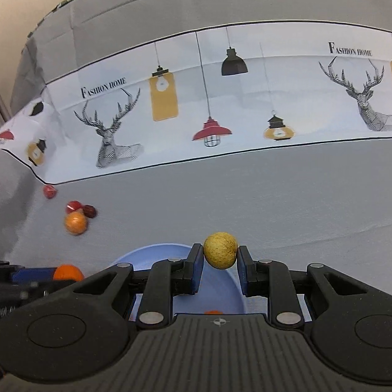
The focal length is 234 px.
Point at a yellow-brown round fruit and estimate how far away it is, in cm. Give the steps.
Position in the image: (220, 251)
Endpoints: (216, 268), (223, 232)
Span in pixels = sqrt((223 - 216)^2 + (268 - 232)^2) = 37 px
True span ≈ 2.5 cm
Distance = focal length * true span / span in pixels = 234 * 2.5 / 37 = 15.8 cm
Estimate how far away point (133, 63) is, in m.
0.460
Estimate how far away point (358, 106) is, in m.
0.448
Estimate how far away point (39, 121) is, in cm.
45.9
